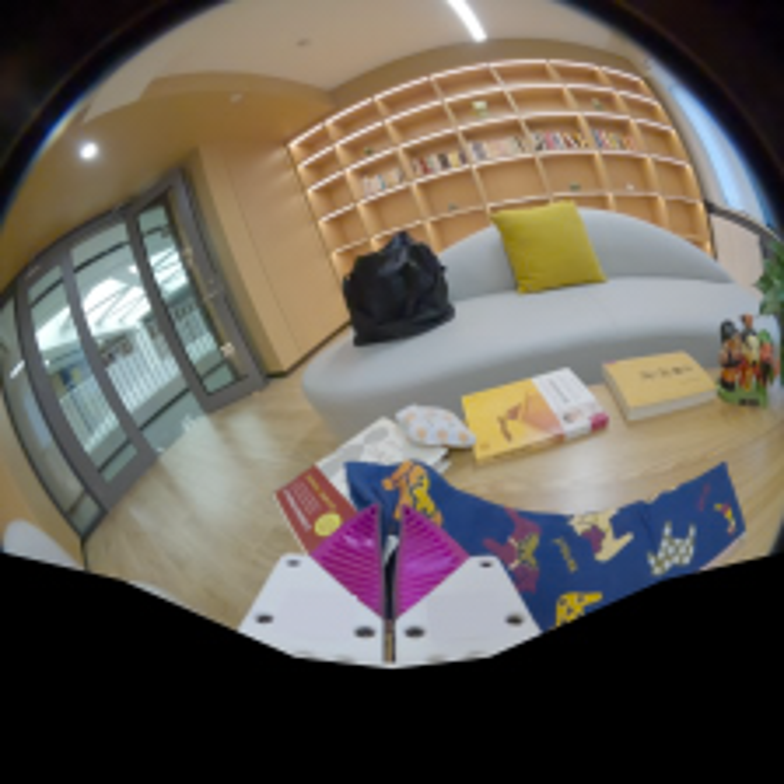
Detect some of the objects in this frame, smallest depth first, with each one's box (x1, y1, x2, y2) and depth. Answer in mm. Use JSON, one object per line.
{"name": "red booklet", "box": [276, 466, 357, 553], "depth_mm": 380}
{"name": "yellow book", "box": [462, 368, 609, 462], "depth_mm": 406}
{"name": "white paper", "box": [315, 416, 448, 500], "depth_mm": 442}
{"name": "black bag", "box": [343, 231, 455, 346], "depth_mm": 951}
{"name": "yellow pillow", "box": [490, 203, 606, 294], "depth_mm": 1013}
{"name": "gray sofa", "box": [301, 210, 760, 438], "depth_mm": 1224}

